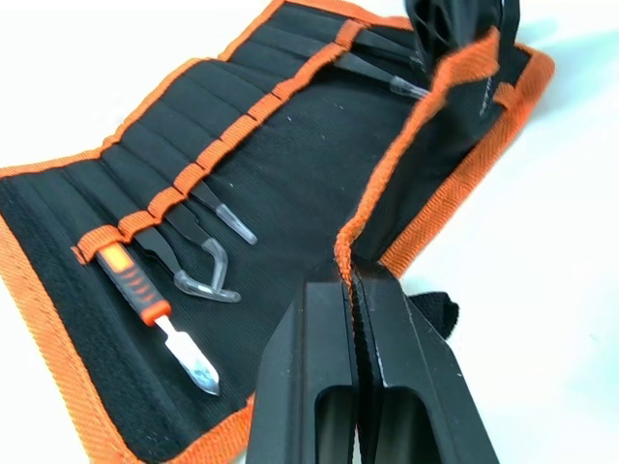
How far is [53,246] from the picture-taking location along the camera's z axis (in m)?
0.141

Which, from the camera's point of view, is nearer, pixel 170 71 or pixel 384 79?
pixel 384 79

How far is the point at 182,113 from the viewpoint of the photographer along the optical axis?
0.588 feet

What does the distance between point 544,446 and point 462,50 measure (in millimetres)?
107

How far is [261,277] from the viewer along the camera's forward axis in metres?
0.131

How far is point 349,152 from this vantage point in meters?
0.153

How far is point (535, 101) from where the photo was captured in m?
0.141

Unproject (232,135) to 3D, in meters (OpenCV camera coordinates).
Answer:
(-0.033, -0.041, 0.165)

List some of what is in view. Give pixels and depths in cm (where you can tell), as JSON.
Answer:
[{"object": "black strap", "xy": [433, 314]}, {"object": "orange handle", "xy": [131, 278], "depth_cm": 12.9}, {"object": "tweezers", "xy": [199, 235], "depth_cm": 14.1}]

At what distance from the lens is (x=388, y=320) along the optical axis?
0.068m

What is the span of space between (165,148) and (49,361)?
0.312 ft

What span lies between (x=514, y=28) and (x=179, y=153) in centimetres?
13.3

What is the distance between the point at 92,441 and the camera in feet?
0.334

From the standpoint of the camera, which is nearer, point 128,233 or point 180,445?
point 180,445

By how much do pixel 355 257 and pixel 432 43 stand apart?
8.8 cm

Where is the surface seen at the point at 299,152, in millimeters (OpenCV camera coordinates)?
(-4, -32, 155)

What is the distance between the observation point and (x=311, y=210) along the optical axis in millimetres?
141

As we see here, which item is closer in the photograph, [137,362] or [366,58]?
[137,362]
